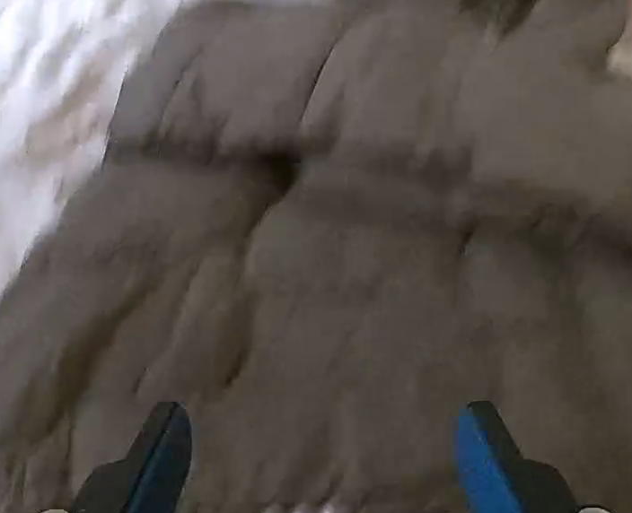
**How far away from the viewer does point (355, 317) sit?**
8.5 inches

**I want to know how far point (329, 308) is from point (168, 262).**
2.7 inches

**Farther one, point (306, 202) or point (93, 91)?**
Point (93, 91)

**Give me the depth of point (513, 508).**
2.8 inches

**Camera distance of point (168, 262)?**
8.7 inches

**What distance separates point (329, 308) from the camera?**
8.6 inches

